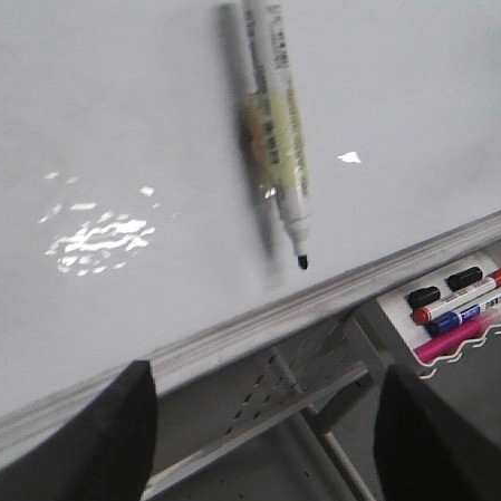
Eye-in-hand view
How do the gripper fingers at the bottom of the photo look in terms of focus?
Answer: Dark and out of focus
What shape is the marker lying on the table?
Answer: It is a long, thin cylinder that narrows to a dark tip.
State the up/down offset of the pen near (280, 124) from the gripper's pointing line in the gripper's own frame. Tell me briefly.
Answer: About 3.7 cm up.
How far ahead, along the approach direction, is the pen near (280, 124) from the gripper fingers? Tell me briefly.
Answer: About 15.1 cm, forward only.
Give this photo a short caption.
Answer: Gripper above a marker on a table
